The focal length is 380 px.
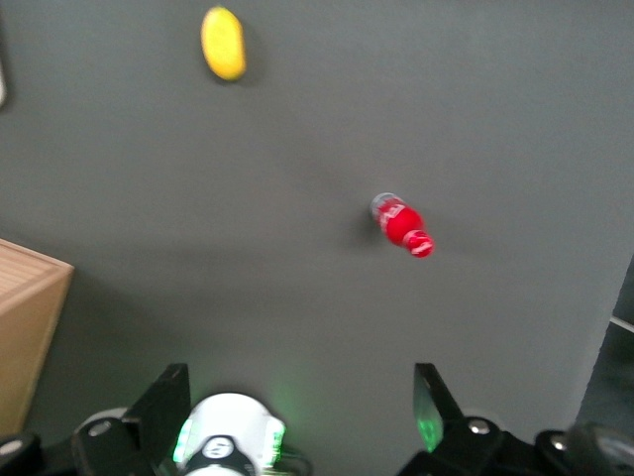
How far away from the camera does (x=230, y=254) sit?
1.970 ft

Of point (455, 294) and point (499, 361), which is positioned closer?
point (455, 294)

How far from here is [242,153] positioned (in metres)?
0.558

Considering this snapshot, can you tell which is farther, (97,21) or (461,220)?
(461,220)

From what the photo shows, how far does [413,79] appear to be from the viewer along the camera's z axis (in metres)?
0.545

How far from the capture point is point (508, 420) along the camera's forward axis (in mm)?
737

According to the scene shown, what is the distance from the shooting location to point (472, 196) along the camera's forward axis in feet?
1.970

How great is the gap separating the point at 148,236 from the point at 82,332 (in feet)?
0.675

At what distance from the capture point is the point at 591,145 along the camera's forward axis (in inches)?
23.23

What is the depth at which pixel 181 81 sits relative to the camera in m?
0.525

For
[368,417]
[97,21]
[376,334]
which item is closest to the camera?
[97,21]

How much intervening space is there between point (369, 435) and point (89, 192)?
2.106 feet

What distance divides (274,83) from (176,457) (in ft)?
1.986

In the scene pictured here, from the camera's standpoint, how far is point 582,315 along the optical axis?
679 millimetres

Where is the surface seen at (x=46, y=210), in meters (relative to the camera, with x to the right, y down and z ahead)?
(-0.409, -0.041, 0.561)

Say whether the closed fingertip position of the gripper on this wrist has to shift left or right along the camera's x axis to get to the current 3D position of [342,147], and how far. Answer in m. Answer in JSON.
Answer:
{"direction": "right", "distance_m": 0.040}

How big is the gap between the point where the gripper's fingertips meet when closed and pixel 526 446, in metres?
0.086

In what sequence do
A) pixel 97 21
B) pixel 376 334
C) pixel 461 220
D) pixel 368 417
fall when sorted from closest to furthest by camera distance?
pixel 97 21
pixel 461 220
pixel 376 334
pixel 368 417

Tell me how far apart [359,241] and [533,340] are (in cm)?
37.9

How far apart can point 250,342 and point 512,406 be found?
1.692 feet

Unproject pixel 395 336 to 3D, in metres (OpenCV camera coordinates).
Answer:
(0.129, 0.171, 0.664)

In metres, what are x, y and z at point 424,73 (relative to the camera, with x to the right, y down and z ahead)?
(0.147, -0.236, 0.544)

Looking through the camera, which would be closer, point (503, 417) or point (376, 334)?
point (376, 334)

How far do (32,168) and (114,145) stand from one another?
0.124 m

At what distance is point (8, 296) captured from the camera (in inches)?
18.50

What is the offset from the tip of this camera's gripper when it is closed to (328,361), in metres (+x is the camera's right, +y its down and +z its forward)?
(0.022, 0.162, 0.514)

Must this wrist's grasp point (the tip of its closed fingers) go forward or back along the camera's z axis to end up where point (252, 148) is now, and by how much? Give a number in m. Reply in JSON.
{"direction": "forward", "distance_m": 0.402}
